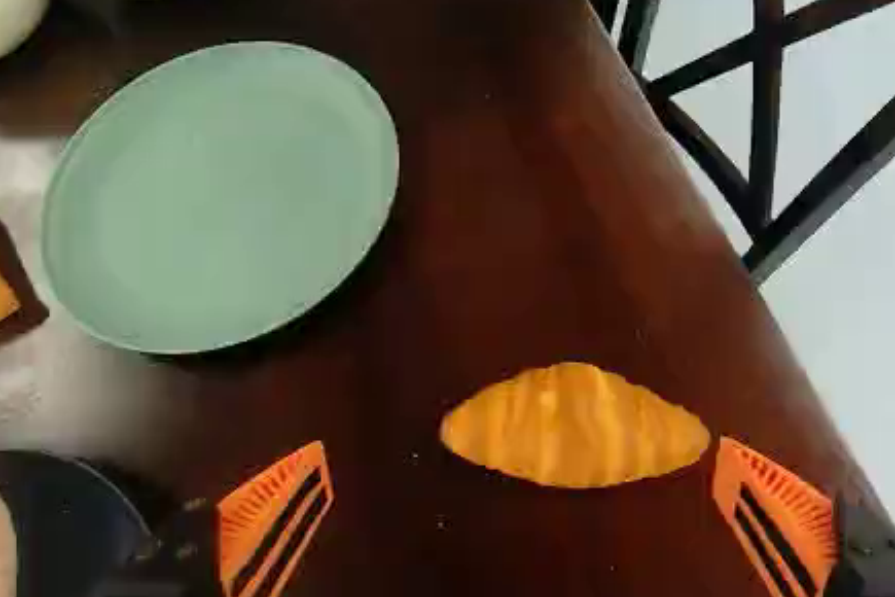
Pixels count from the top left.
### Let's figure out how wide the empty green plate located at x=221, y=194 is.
I'd put it at 25.6cm.

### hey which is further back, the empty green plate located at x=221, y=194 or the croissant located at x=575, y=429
That would be the empty green plate.

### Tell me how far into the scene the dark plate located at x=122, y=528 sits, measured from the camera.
27.2cm from the camera.

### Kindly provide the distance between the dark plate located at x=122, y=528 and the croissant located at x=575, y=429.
Around 25.9cm, point to point.

